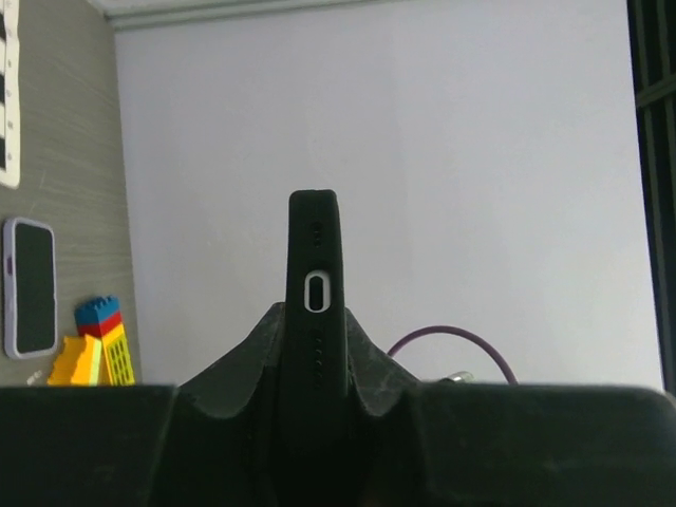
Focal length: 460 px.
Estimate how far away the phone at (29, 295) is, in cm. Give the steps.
Real size ≈ 15.5 cm
Edges: (28, 218), (31, 356)
Size in pixels = √((31 − 28)² + (356 − 218)²) = 138 px
Distance from the camera = focal length × real size / size in pixels = 460 × 15.5 / 138 = 51.7 cm
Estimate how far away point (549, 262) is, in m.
0.823
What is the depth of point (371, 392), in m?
0.075
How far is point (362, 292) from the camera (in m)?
0.827
